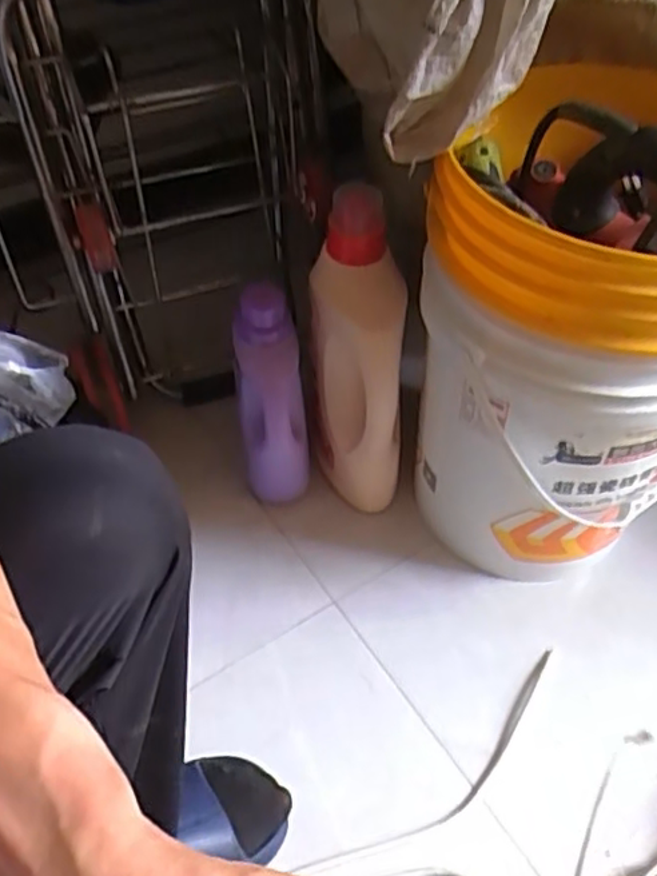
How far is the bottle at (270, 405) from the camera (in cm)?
87.9
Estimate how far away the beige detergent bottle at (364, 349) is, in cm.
84.3
